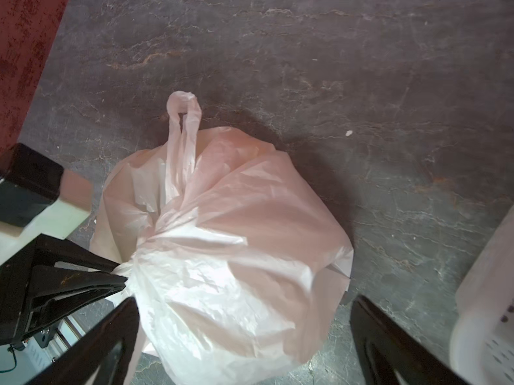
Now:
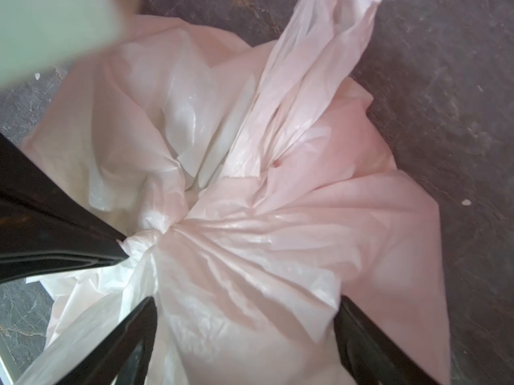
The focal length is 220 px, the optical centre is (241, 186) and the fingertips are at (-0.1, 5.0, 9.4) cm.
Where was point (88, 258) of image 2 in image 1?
[108, 286]
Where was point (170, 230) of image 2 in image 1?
[145, 241]
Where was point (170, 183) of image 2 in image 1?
[143, 224]
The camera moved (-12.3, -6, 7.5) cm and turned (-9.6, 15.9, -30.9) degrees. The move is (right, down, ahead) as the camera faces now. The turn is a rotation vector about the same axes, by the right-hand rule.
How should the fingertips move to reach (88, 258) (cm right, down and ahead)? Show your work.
Same point in image 1: (108, 286)
Lens distortion: small
With the camera's turn undone = (108, 286) rotated by (9.6, -15.9, 30.9) degrees = (-20, 149)
Disparity in y = 149 - 258 = -109 px
Pixels from centre = 149 - 186 = -37 px
Depth = (focal length * move down - pixels from centre * move ahead) / disparity = (220 * (-6) - (-37) * 7.5) / (-109) = (-1320 - (-277.5)) / (-109) = -1042.5 / (-109) = 9.6 cm
Right of the camera = (x - centre x) * depth / focal length = (88 - 241) * 9.6 / 220 = -6.7 cm
Down from the camera = (y - centre y) * depth / focal length = (258 - 186) * 9.6 / 220 = 3.1 cm
From the fingertips = (right, down, depth) - fingertips = (-6.7, 3.1, 9.6) - (-0.1, 5.0, 9.4) = (-6.6, -1.9, 0.2) cm
Between the fingers? no
